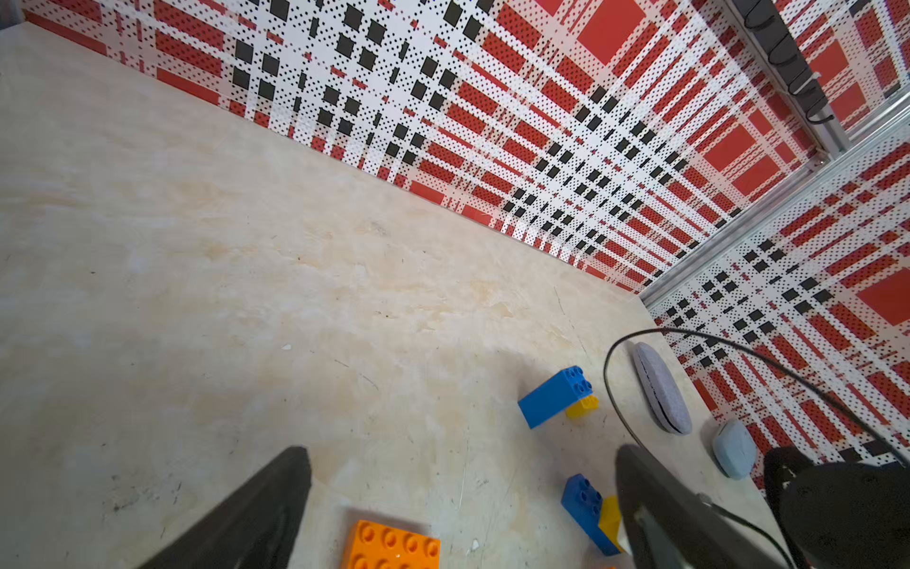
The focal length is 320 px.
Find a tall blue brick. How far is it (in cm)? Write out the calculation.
Pixel: (567, 388)
Edge pixels: (523, 413), (584, 377)
Size in pixels = √((584 - 523)² + (413 - 377)²) = 71 px
Real size ≈ 8.1 cm
Depth = focal length × real size / size in pixels = 320 × 8.1 / 71 = 36.5 cm
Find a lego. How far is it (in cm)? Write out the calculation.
Pixel: (380, 546)
Edge pixels: (346, 544), (441, 544)
Size in pixels = 441 - 346 = 95 px
Real size ≈ 6.5 cm
Depth = focal length × real size / size in pixels = 320 × 6.5 / 95 = 21.9 cm
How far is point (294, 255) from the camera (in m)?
0.341
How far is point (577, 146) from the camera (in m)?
0.583
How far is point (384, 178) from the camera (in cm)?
56.7
